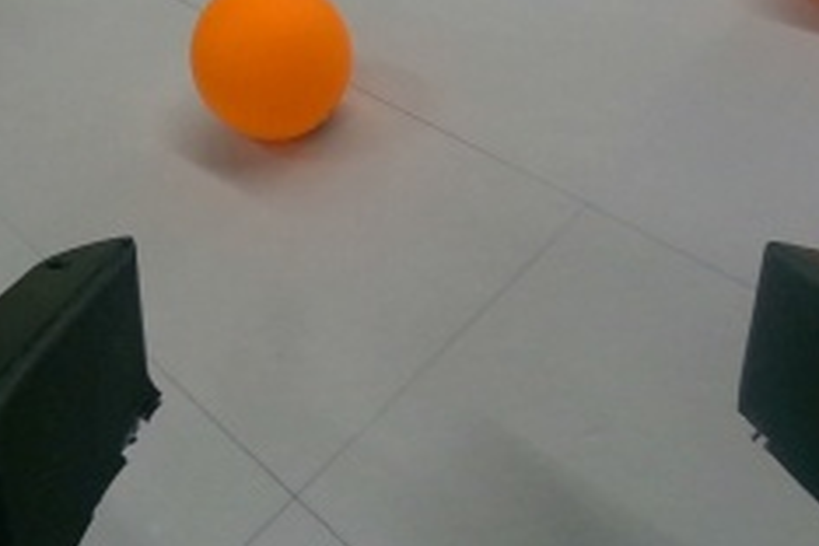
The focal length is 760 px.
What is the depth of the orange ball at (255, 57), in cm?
18.4
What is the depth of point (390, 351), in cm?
15.5
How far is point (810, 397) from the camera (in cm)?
8.5
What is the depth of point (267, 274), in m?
0.172
